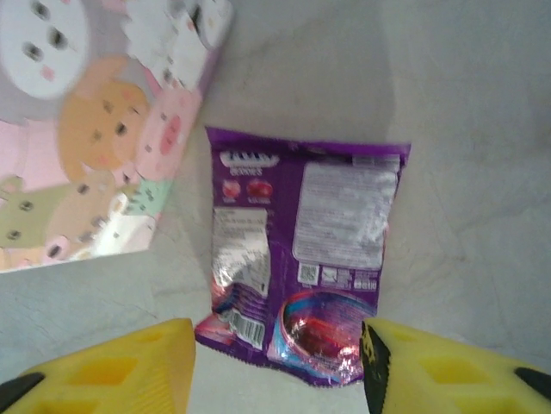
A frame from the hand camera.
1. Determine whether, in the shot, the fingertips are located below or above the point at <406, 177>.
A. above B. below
B. below
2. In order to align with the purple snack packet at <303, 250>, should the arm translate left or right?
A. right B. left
A. right
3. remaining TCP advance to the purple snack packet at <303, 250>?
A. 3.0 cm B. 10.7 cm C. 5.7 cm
B. 10.7 cm
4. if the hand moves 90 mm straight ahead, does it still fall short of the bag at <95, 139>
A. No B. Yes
B. Yes
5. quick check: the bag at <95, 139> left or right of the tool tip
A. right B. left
B. left
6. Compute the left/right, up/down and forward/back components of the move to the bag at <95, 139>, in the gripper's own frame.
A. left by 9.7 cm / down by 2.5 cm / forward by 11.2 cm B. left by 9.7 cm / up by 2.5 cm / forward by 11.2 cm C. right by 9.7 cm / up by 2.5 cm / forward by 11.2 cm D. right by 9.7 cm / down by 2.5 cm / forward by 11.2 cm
B. left by 9.7 cm / up by 2.5 cm / forward by 11.2 cm
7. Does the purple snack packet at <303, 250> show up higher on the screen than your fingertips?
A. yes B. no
A. yes
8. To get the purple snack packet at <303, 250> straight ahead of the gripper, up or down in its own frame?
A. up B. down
B. down
